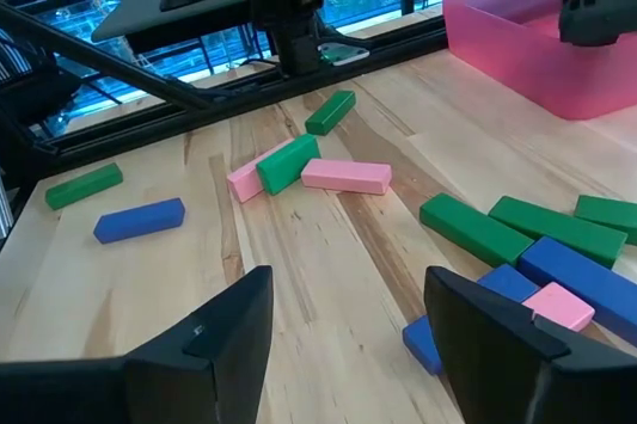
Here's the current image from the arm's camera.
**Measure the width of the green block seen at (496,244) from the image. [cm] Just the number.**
2.6

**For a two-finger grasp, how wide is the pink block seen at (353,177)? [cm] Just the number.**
2.6

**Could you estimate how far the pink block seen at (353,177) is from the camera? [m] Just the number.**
0.320

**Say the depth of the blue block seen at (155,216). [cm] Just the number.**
33.6

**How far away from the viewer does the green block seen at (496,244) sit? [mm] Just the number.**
239

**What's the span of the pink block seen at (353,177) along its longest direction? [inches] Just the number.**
3.0

